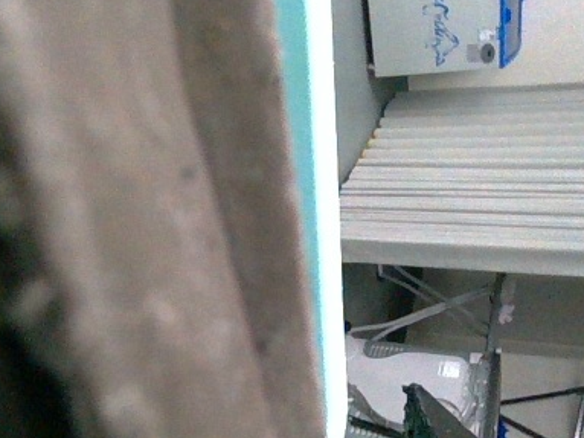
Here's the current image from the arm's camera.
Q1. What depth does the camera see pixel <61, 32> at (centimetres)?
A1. Pixel <61, 32> sits about 8 centimetres away.

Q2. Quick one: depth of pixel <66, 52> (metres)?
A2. Looks like 0.08 metres.

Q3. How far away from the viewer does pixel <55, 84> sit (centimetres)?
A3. Looks like 7 centimetres.

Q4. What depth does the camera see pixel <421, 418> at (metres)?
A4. It's about 0.09 metres away.

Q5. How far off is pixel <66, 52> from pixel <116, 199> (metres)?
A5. About 0.02 metres, straight-line.

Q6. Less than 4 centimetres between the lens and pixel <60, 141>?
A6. no

